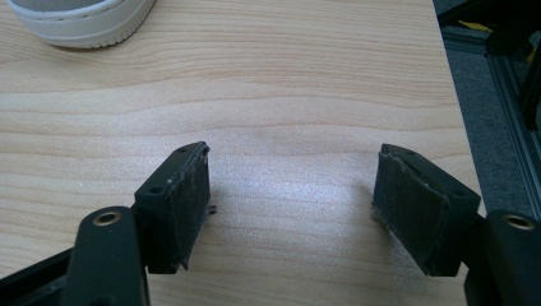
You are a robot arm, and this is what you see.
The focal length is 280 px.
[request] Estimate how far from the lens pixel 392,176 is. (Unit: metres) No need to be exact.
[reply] 0.08 m
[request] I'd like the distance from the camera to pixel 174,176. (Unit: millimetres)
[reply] 69 mm
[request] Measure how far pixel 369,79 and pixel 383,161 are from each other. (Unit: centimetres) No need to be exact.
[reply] 6 cm
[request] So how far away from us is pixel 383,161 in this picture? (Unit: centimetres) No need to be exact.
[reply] 9 cm
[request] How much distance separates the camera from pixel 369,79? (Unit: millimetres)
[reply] 137 mm
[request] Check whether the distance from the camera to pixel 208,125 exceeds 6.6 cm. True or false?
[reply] True
